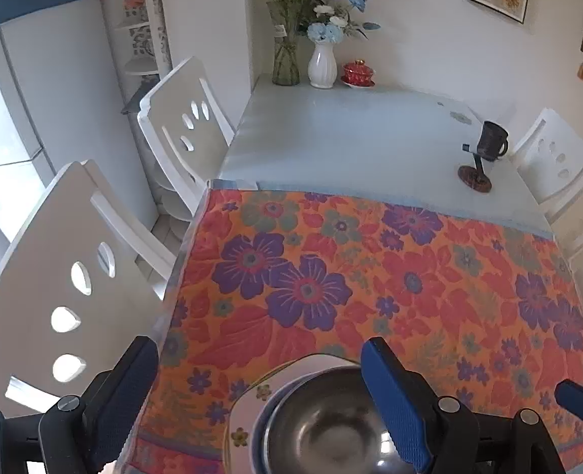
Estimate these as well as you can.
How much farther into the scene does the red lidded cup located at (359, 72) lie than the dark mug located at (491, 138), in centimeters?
22.7 cm behind.
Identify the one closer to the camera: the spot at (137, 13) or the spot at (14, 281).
The closer one is the spot at (14, 281).
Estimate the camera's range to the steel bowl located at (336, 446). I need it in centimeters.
Roughly 20.0 cm.
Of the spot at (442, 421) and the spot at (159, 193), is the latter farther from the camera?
Yes.
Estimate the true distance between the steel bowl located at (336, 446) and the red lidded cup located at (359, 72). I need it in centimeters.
100.2 cm or so.
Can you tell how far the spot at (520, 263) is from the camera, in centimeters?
About 46.1 cm from the camera.
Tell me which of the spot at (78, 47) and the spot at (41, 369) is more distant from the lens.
That would be the spot at (78, 47).
